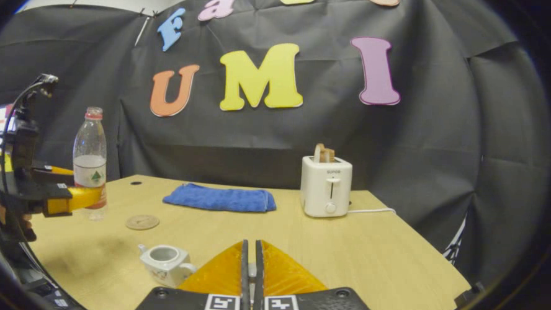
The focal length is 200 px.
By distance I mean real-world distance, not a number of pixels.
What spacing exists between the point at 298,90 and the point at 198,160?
1.747ft

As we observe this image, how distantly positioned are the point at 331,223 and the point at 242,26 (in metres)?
0.980

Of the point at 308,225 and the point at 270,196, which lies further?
the point at 270,196

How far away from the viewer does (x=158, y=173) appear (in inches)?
35.24

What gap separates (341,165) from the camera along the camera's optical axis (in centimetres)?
48.4

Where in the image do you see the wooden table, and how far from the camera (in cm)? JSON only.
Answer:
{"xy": [352, 249], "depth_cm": 33.3}

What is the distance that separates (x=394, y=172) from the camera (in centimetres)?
62.5

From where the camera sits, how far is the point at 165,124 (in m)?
0.863

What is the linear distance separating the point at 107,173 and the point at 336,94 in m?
1.273

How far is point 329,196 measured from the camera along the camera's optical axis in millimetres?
489

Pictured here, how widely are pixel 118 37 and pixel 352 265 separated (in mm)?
1731

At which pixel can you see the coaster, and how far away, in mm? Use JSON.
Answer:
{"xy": [143, 222], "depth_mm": 387}

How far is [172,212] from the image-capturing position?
0.487 metres

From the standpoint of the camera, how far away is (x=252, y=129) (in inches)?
29.99

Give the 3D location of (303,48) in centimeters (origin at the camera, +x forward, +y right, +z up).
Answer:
(66.6, 12.2, 47.2)

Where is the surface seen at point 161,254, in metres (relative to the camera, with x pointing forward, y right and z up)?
(0.218, -0.162, -0.168)

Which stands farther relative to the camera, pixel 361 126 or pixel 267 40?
pixel 267 40

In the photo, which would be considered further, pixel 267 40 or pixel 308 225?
pixel 267 40

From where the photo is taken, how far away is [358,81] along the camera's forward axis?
1.972 ft

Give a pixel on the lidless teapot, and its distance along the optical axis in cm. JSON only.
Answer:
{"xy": [165, 263], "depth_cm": 19.1}
